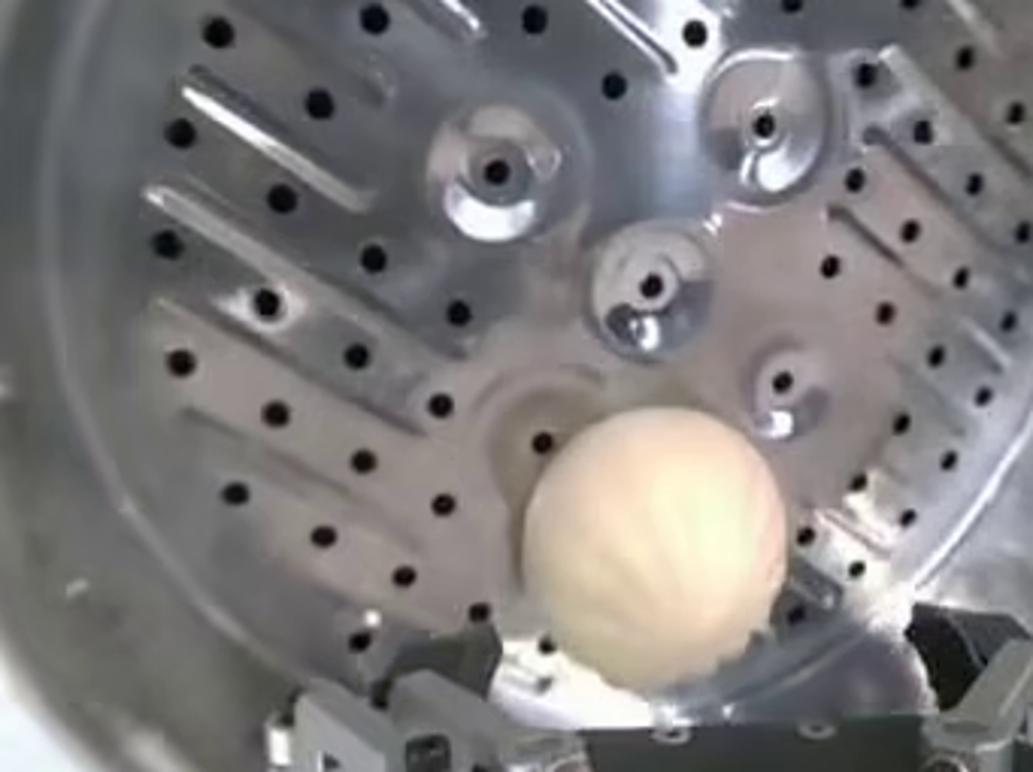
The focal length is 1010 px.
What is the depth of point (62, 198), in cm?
20.1
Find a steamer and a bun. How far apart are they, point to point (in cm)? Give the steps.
Steamer: pixel (592, 225), depth ≈ 25.0 cm
Bun: pixel (649, 555), depth ≈ 23.4 cm
Offset across the image ≈ 8.1 cm
Depth offset = 25.0 − 23.4 = 1.6 cm
Straight-line distance = √(offset across the image² + depth offset²) = √(8.1² + 1.6²) = 8.3 cm
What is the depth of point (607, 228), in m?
0.251
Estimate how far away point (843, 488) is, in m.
0.303
